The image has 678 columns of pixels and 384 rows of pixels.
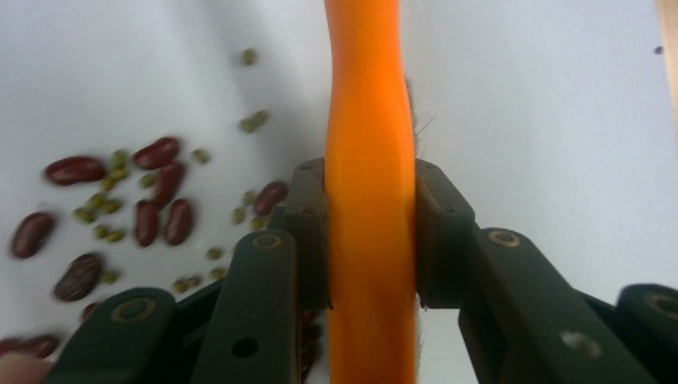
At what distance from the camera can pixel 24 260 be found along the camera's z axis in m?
0.107

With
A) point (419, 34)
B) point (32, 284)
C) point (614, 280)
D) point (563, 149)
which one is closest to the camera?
point (32, 284)

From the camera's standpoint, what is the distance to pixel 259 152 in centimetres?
12.6

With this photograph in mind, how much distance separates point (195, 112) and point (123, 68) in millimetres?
25

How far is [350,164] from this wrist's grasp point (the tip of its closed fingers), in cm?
3.9

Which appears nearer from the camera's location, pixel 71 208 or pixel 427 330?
pixel 71 208

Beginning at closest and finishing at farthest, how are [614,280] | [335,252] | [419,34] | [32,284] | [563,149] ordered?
1. [335,252]
2. [32,284]
3. [419,34]
4. [563,149]
5. [614,280]

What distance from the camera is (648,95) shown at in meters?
0.186

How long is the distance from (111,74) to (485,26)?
0.146 metres

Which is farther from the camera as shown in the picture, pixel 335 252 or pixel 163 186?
pixel 163 186

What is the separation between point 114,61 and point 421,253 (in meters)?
0.110

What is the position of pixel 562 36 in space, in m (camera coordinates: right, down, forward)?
(0.107, -0.075, 0.164)

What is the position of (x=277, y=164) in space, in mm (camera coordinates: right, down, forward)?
(-22, -11, 128)

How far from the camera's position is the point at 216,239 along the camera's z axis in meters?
0.124

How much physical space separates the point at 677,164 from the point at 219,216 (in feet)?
0.819

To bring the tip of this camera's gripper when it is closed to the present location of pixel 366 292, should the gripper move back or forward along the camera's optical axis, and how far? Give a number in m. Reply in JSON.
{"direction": "back", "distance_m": 0.036}

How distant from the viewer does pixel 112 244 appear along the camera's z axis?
11.4 cm

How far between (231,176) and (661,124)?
23.0 centimetres

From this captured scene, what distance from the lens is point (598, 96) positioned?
0.175 metres

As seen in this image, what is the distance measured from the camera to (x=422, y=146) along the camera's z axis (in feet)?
0.478

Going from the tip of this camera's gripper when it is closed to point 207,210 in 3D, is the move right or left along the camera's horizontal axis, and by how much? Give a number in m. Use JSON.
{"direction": "left", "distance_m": 0.055}

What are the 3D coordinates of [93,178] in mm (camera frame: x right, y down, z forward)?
(-77, -5, 109)

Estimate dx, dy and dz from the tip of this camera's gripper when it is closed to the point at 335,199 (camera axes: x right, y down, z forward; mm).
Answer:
(-10, -7, -35)

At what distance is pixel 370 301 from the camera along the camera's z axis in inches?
3.01

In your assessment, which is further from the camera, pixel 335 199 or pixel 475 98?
pixel 475 98

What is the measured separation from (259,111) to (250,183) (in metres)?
0.026

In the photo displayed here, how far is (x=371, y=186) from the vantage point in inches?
3.01
